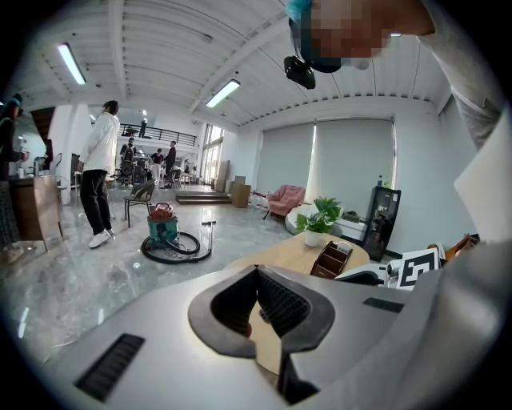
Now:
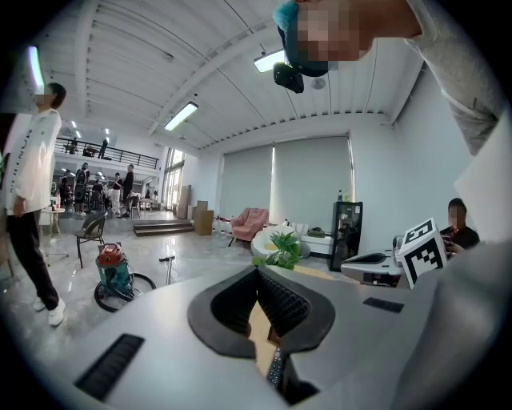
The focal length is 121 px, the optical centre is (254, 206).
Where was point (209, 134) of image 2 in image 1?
[248, 111]
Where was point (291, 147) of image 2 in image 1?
[333, 127]
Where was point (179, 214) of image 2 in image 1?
[217, 187]
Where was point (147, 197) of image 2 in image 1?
[186, 172]
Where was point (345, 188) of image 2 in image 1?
[385, 174]
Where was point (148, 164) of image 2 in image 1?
[187, 142]
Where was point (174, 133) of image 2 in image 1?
[214, 110]
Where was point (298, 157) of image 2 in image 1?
[340, 137]
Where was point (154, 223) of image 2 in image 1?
[194, 194]
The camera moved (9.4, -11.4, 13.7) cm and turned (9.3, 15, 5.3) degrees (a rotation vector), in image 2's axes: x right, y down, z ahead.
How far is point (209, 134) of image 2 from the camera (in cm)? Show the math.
Same point in image 1: (248, 111)
Lens distortion: too large to triangulate
Depth by eye: about 308.8 cm
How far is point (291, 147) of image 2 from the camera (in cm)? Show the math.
Same point in image 1: (333, 127)
Lens distortion: too large to triangulate
Depth by eye: about 264.2 cm
